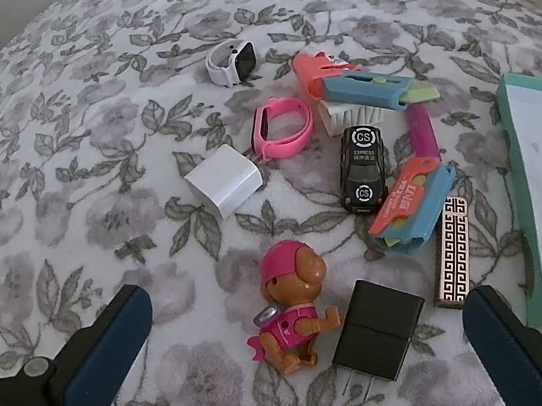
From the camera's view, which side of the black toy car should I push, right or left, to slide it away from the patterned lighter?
Right

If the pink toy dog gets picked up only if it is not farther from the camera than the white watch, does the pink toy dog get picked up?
Yes

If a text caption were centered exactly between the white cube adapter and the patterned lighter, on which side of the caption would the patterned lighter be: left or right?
Right

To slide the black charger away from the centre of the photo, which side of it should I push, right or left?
Left

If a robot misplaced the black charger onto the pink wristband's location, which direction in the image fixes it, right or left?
Right

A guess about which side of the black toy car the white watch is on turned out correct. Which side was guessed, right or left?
Left

